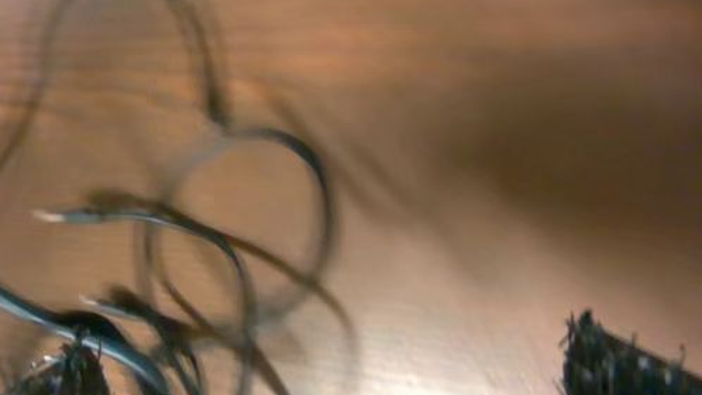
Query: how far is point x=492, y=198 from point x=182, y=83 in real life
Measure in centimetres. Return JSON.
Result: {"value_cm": 18.6}
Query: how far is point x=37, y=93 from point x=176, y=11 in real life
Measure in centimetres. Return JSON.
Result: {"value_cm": 13.1}
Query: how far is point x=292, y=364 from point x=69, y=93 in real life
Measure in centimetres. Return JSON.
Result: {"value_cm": 24.0}
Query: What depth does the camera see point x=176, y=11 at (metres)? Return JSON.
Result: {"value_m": 0.277}
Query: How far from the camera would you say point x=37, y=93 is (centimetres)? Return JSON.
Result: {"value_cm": 31.6}
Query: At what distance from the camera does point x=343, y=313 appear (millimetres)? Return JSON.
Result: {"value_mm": 210}
